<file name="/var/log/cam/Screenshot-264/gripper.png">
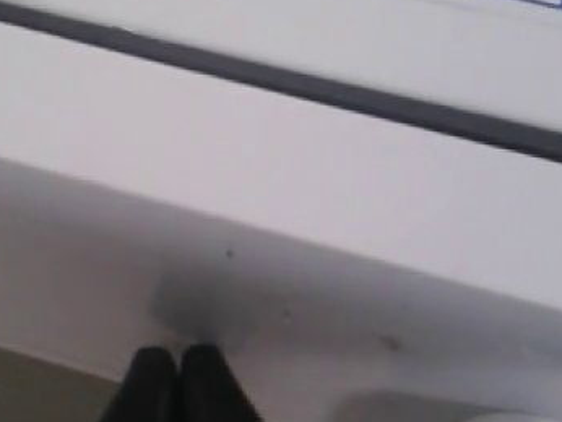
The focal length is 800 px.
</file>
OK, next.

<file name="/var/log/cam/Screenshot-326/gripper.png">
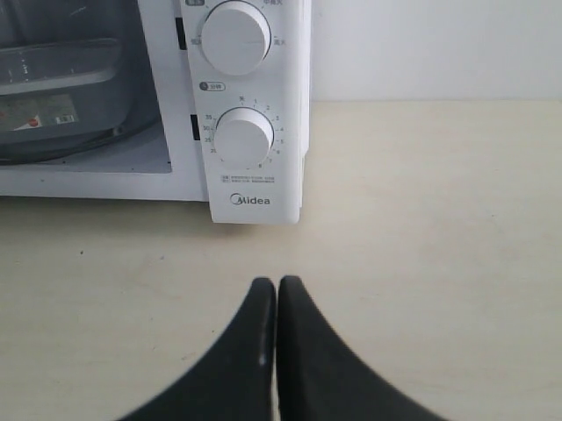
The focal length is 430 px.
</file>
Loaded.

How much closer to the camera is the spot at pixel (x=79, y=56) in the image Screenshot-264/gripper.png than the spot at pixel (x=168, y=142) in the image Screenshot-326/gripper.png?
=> 10.9 inches
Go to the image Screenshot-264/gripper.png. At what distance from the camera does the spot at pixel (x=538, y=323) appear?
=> 4.2 inches
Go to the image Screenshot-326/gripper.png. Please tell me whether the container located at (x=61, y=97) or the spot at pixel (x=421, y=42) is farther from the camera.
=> the spot at pixel (x=421, y=42)
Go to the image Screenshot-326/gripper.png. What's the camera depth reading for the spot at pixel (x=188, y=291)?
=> 14.0 inches
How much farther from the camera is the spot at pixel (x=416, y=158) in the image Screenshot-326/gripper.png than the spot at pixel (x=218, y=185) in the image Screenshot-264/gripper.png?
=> 16.1 inches
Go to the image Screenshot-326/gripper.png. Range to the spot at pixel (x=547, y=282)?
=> 13.8 inches
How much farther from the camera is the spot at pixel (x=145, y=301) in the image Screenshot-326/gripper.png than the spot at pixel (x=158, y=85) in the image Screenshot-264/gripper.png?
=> 9.1 inches
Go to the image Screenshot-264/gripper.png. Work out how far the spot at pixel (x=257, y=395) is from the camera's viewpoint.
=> 5.0 inches
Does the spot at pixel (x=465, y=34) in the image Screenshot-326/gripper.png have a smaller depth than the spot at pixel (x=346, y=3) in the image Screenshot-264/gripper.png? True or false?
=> false
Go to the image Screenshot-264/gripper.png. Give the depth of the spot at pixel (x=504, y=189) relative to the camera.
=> 4.6 inches
